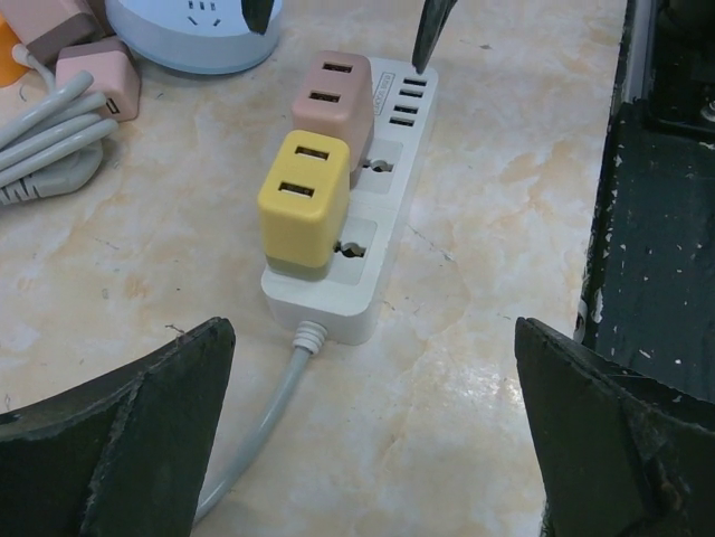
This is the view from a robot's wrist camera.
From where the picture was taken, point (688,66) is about 28.7cm away.
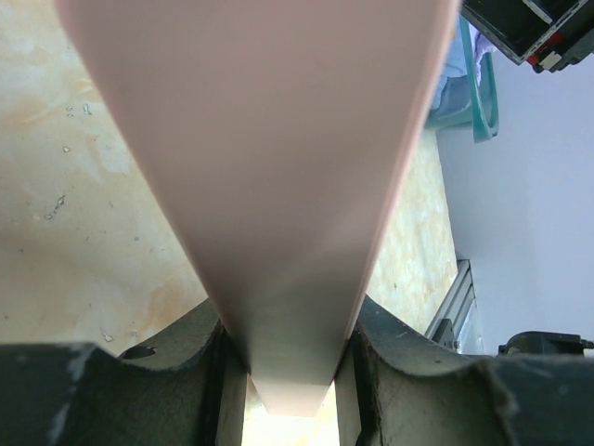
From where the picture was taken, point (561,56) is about 21.8cm away.
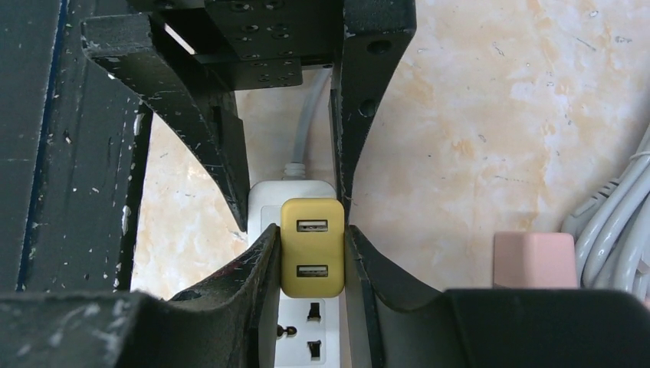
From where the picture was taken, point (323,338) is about 17.1cm away.
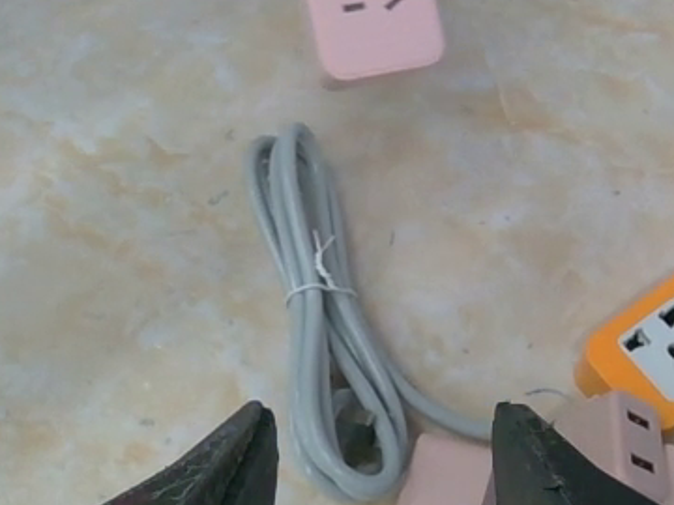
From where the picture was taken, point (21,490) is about 35.7cm away.
